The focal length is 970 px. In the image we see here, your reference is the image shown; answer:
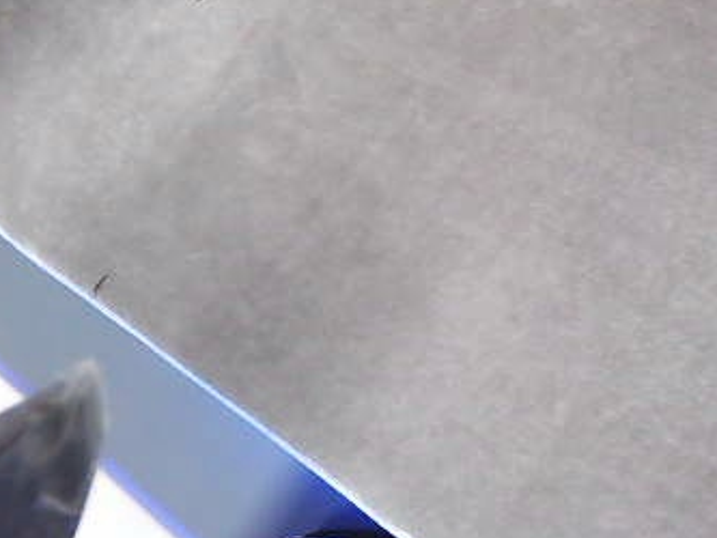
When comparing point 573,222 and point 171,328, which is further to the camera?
point 171,328

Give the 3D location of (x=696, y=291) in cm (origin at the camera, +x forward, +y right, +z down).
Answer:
(34.6, 12.3, 0.8)

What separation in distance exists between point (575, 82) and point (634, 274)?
0.090 m

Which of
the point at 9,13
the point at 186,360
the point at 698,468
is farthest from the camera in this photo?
the point at 9,13

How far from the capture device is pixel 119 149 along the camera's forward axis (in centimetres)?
47.9

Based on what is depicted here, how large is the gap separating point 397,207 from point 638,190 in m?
0.101

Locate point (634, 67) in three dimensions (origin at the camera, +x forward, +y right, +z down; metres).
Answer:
(0.389, 0.113, -0.083)

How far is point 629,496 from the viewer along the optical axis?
0.330m

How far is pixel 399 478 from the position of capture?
365 millimetres

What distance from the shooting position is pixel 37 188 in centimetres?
49.0

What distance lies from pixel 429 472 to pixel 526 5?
206 mm

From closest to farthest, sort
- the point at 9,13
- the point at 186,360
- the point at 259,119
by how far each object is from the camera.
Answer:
the point at 186,360, the point at 259,119, the point at 9,13

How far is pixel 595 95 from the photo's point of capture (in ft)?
1.283

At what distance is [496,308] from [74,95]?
10.18 inches

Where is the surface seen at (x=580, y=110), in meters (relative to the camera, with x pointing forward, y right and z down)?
(0.391, 0.091, -0.065)

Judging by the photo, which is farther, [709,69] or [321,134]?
[321,134]

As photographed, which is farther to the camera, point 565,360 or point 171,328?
point 171,328

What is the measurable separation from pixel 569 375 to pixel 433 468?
0.060 m

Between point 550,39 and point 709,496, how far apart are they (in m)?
0.199

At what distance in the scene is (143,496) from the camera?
0.414 meters

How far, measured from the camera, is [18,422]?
0.115 meters

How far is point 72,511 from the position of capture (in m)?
0.124

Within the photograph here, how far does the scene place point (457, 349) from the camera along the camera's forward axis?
1.230 ft
